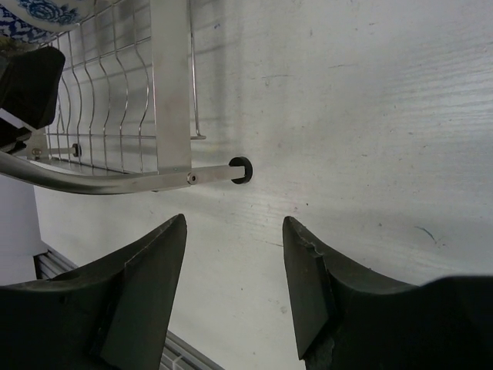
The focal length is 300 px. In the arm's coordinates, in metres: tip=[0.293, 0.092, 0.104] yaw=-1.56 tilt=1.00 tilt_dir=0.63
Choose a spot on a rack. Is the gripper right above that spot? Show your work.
Rack: at (117, 139)
Where the gripper would land: (323, 200)
Offset right in the picture ~ -0.312 m
Offset up in the picture ~ 0.048 m
Picture right, in the arm's axes = (cos(yaw), sin(yaw)) = (cos(-1.56), sin(-1.56)) = (0.011, -1.000)
Picture up, in the arm's axes = (-sin(yaw), cos(yaw)) = (1.000, 0.011)
Move = offset right * picture right + offset up * picture up = -0.312 * (0.011, -1.000) + 0.048 * (1.000, 0.011) = (0.045, 0.313) m
Target = tip + move = (0.293, 0.092) + (0.045, 0.313) = (0.338, 0.405) m
Length of the move = sqrt(0.045**2 + 0.313**2) = 0.316 m
Lined up (within 0.02 m)? 0.316 >= 0.02, so no
